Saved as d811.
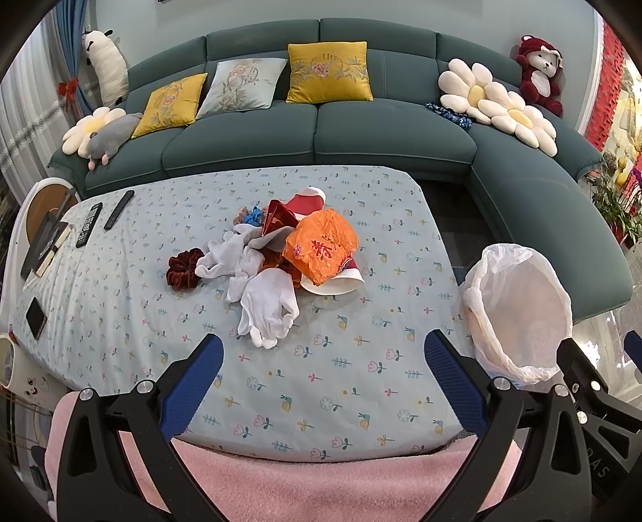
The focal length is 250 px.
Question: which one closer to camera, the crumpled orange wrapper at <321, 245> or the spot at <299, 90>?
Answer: The crumpled orange wrapper at <321, 245>.

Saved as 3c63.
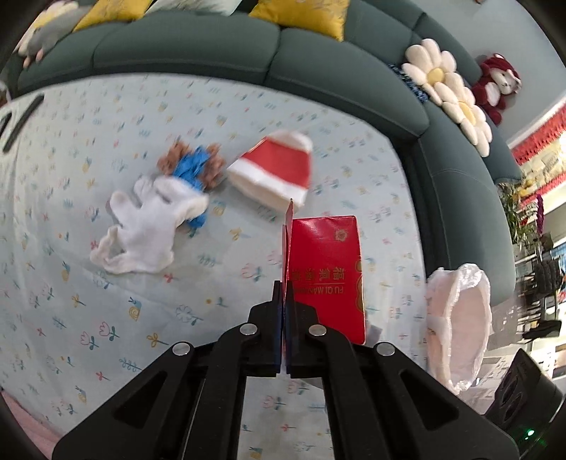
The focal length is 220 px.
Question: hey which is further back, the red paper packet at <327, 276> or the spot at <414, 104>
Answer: The spot at <414, 104>.

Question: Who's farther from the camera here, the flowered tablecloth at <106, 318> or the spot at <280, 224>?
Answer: The spot at <280, 224>.

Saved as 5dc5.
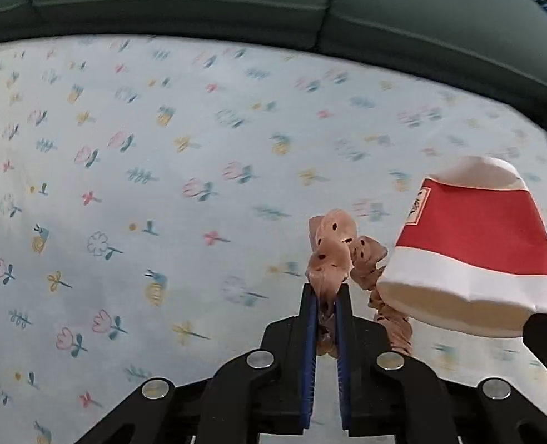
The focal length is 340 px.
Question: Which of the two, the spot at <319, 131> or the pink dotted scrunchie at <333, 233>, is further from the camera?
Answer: The spot at <319, 131>.

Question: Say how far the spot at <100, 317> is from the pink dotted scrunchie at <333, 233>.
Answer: Around 6.2 in.

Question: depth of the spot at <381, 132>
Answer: Around 10.7 in.

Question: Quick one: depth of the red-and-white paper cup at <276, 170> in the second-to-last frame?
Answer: Around 9.0 in.

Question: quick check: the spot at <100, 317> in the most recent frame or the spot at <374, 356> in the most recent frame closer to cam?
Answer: The spot at <374, 356> in the most recent frame.

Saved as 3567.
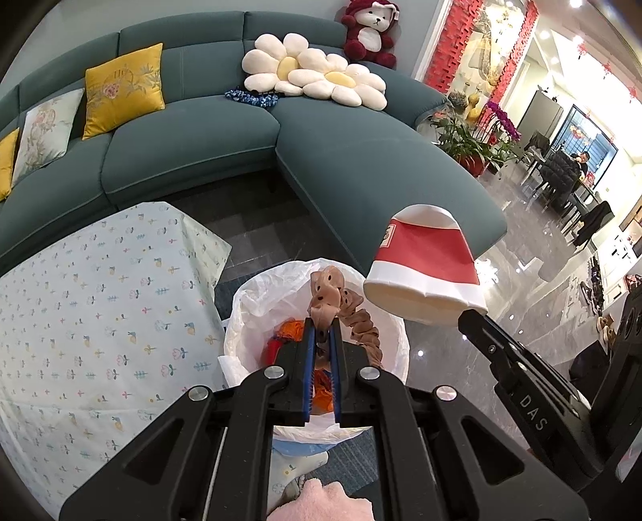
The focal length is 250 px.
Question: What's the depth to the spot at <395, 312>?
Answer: Around 6.3 in.

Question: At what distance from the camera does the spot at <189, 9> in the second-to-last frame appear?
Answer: Around 22.4 in.

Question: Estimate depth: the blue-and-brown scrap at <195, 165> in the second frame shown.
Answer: Around 7.8 in.

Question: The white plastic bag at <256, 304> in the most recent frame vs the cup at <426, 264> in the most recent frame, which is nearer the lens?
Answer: The cup.

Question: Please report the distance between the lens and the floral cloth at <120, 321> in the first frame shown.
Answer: Around 12.7 in.

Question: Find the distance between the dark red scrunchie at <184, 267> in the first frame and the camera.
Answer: Around 15.1 in.

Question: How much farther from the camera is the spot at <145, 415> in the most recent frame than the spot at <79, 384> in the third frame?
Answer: 1.5 in.

